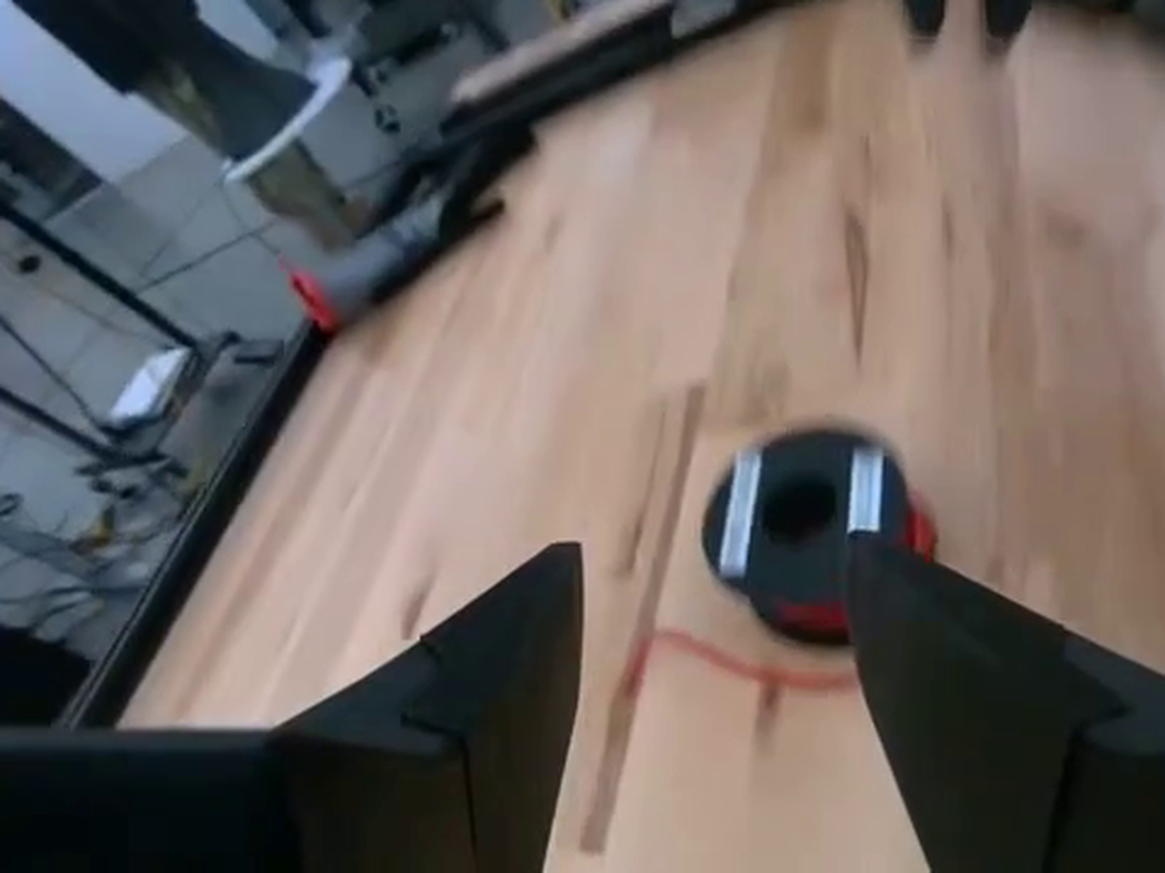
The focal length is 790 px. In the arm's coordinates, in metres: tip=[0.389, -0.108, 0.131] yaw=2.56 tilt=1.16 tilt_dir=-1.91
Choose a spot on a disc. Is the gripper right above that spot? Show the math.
Disc: at (811, 527)
Spot straight below the gripper: (956, 852)
Error right in the picture ≈ -0.013 m
Error up in the picture ≈ 0.087 m
Picture right, in the arm's axes = (cos(yaw), sin(yaw)) = (cos(2.56), sin(2.56)) = (-0.836, 0.549)
Picture up, in the arm's axes = (-sin(yaw), cos(yaw)) = (-0.549, -0.836)
Move = error right * picture right + error up * picture up = -0.013 * (-0.836, 0.549) + 0.087 * (-0.549, -0.836) = (-0.037, -0.080) m
Target = tip + move = (0.389, -0.108) + (-0.037, -0.080) = (0.352, -0.188) m
Distance to move = sqrt((-0.037)^2 + (-0.080)^2) = 0.088 m
Lined up (within 0.02 m)? 0.088 >= 0.02, so no
